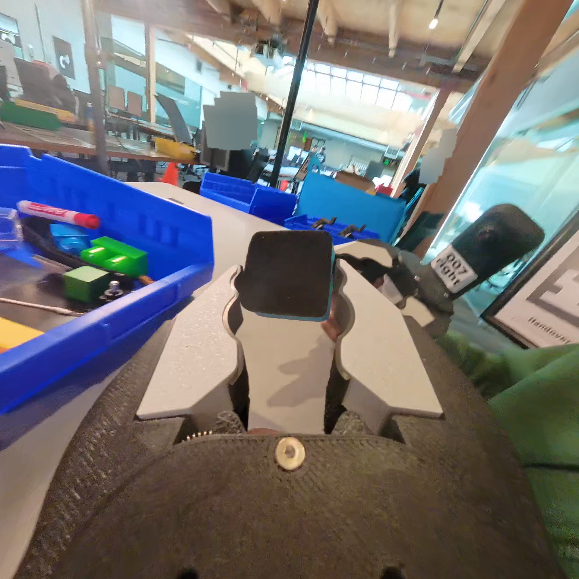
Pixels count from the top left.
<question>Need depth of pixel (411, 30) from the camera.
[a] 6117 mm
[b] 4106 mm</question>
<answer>b</answer>
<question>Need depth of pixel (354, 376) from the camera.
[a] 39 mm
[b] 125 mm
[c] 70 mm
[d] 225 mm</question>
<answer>c</answer>
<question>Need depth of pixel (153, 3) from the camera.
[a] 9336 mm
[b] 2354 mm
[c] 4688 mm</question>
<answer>c</answer>
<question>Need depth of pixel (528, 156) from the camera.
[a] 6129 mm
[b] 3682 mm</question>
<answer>b</answer>
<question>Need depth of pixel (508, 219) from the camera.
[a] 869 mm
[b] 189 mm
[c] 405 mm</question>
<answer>b</answer>
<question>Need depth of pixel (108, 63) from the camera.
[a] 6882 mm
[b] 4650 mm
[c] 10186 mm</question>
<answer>b</answer>
